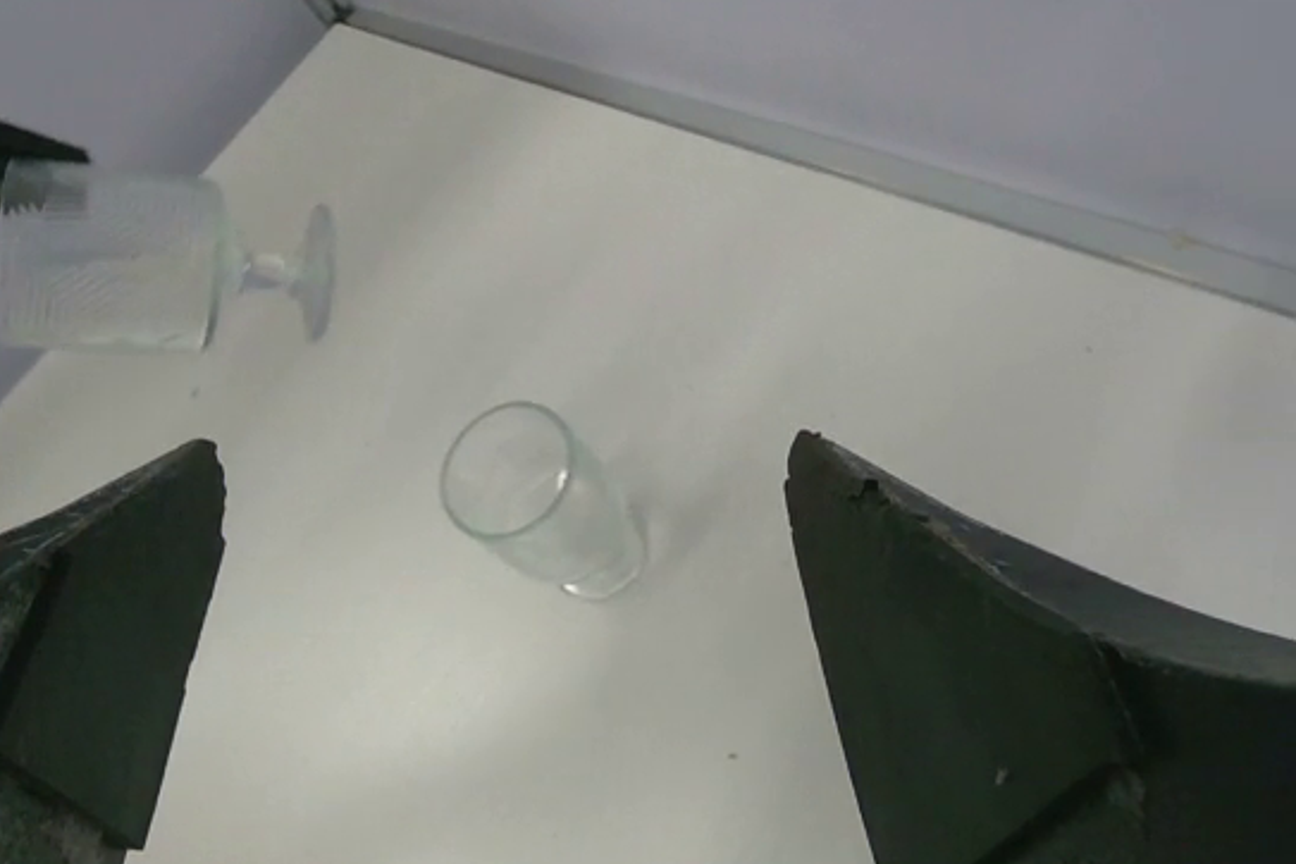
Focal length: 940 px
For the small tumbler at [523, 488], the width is 0.062 metres.
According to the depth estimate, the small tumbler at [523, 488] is 0.461 metres from the camera.
